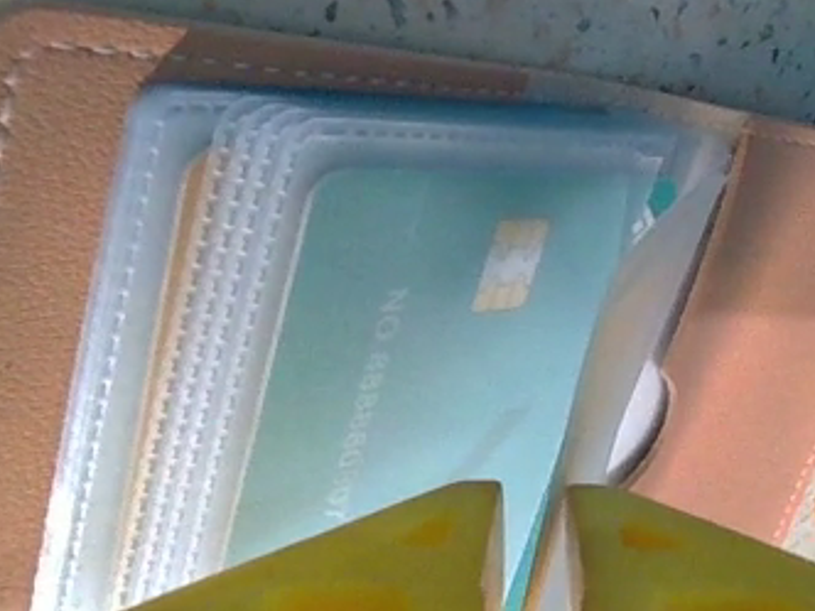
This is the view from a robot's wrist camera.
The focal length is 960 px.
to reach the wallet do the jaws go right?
yes
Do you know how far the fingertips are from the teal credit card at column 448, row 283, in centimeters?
Looks like 2.6cm.
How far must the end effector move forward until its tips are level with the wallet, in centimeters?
I'd say 7.2cm.
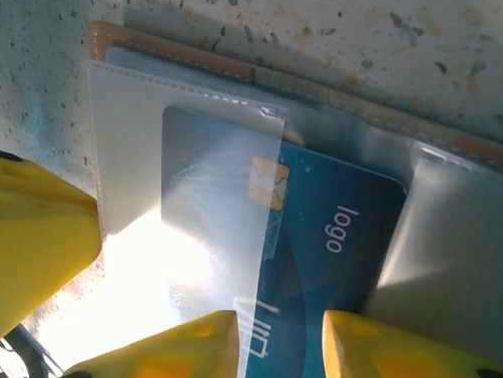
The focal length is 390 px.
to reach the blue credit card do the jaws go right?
yes
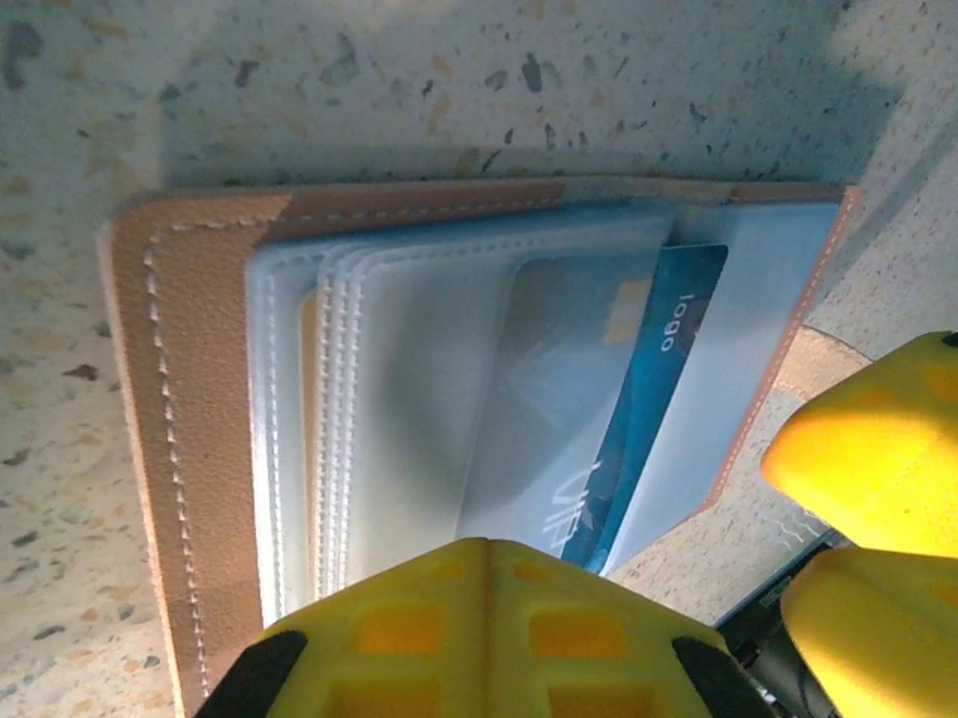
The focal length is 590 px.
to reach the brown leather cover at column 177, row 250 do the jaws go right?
no
